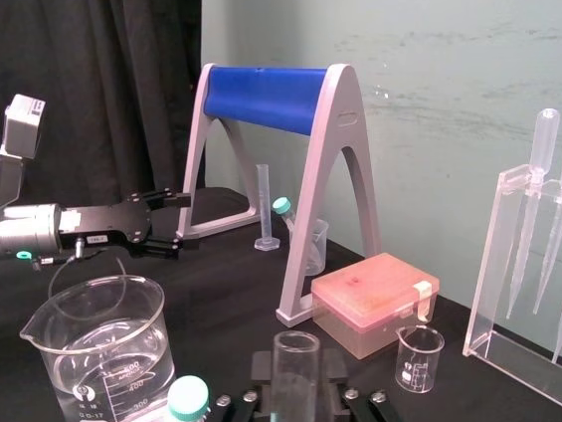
Give me the depth of the surface at column 474, row 141. Give it in inches. Roughly is fine. 27
Give me the depth of the surface at column 550, row 374. Give it in inches. Roughly is fine. 14
Give me the depth of the surface at column 24, row 247. Give it in inches. Roughly is fine. 16
Give me the depth of the surface at column 52, row 243. Give it in inches. Roughly is fine. 16
Give me the depth of the surface at column 496, row 97. Give it in inches. Roughly is fine. 25
Give me the depth of the surface at column 278, row 163. Give it in inches. Roughly is fine. 46
